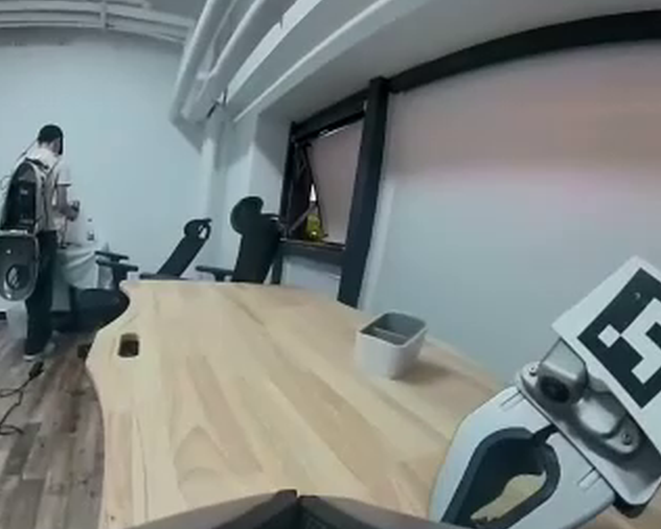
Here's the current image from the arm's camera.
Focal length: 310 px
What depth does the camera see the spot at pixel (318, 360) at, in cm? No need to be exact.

54

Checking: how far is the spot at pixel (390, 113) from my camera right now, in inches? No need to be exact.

64

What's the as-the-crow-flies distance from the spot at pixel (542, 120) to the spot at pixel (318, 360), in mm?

1099

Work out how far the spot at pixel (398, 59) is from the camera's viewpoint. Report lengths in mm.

1404

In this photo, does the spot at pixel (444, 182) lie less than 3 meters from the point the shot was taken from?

yes

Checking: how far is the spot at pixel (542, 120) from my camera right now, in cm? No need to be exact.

99

